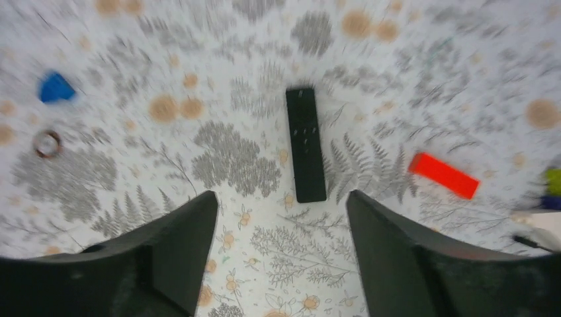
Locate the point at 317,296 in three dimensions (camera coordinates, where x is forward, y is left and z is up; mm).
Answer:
(361, -43, -172)

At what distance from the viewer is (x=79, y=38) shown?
1.340ft

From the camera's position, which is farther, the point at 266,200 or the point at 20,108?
the point at 20,108

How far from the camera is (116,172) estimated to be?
390 mm

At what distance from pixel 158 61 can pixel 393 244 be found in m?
0.409

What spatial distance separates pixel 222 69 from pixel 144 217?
227 mm

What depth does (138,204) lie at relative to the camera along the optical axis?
15.16 inches

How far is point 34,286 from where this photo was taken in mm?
46

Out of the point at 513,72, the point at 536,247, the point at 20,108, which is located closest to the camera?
the point at 536,247

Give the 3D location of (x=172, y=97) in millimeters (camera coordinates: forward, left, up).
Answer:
(392, 153, 89)

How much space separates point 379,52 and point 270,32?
0.149m

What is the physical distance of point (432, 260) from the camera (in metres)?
0.065

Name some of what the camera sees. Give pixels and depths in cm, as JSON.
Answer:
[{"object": "red block", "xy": [443, 174], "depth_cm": 33.8}, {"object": "remote control", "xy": [306, 144], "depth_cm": 36.3}]

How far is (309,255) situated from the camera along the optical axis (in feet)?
1.200

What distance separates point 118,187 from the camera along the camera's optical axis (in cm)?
38.9

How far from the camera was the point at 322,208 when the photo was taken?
1.210ft

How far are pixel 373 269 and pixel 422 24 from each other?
38.1 centimetres

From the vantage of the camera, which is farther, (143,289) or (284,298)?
(284,298)
